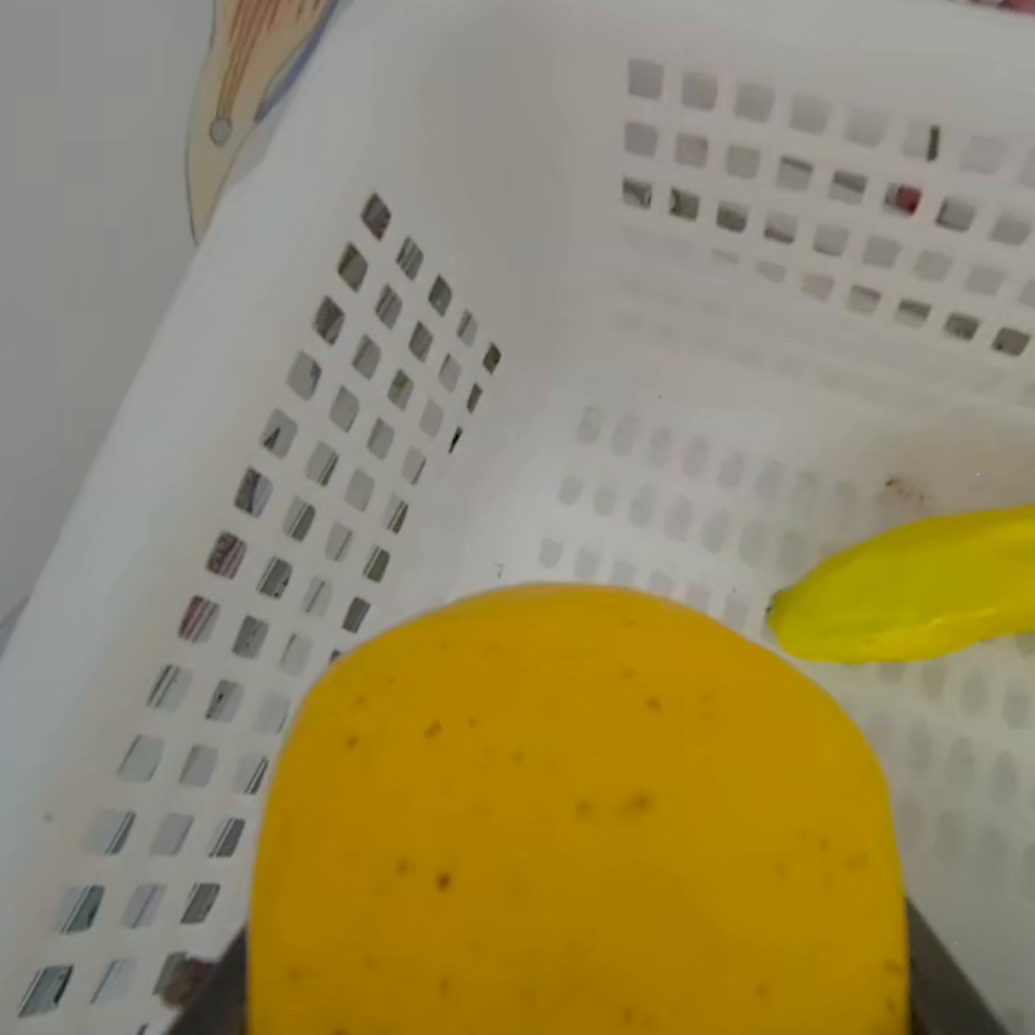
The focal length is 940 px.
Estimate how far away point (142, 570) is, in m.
0.138
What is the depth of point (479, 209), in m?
0.195
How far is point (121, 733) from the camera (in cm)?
13.7
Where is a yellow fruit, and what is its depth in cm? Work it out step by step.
Position in the image: (562, 761)
Edges: (250, 930), (904, 930)
Apparent span = 904 - 250 = 654 px
True span ≈ 4.8 cm
Distance from the camera = focal length * true span / apparent span = 940 * 4.8 / 654 = 6.9 cm
